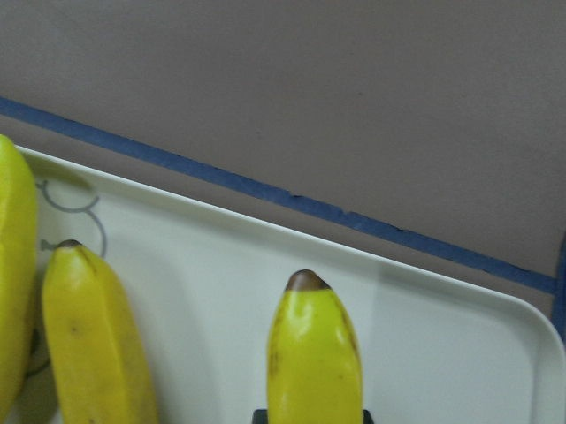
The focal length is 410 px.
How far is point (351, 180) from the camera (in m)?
0.243
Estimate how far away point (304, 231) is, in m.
0.232
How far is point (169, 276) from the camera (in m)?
0.218
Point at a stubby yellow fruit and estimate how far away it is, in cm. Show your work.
Pixel: (19, 198)
Opposite edges: (18, 152), (18, 393)
Size in pixels = 393 - 152 = 241 px
Physical size ≈ 11.5 cm
Distance = focal length * physical size / size in pixels = 410 * 11.5 / 241 = 19.6 cm
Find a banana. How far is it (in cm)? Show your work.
Pixel: (313, 353)
Opposite edges: (268, 346), (357, 346)
Size in pixels = 357 - 268 = 89 px
Physical size ≈ 3.1 cm
Distance = focal length * physical size / size in pixels = 410 * 3.1 / 89 = 14.3 cm
